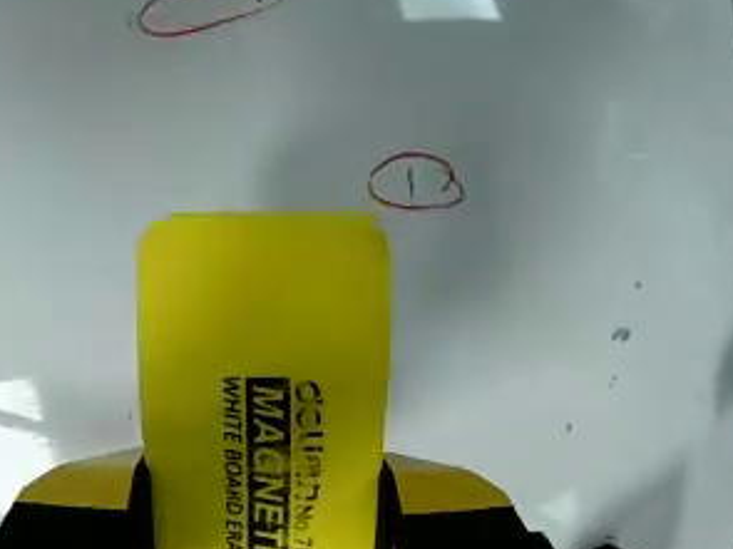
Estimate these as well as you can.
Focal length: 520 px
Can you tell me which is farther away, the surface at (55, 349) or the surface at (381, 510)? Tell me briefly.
The surface at (55, 349) is further.
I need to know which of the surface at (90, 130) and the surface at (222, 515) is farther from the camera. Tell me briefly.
It's the surface at (90, 130).
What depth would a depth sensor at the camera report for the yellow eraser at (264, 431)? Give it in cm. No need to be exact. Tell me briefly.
It's about 9 centimeters away.
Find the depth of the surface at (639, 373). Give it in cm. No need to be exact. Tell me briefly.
Looks like 26 centimeters.
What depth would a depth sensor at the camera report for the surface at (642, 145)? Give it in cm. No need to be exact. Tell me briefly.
It's 26 centimeters away.
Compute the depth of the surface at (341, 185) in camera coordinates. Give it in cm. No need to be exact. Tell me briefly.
21 centimeters or so.
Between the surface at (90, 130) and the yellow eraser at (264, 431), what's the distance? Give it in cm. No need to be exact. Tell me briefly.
Straight line: 15 centimeters.
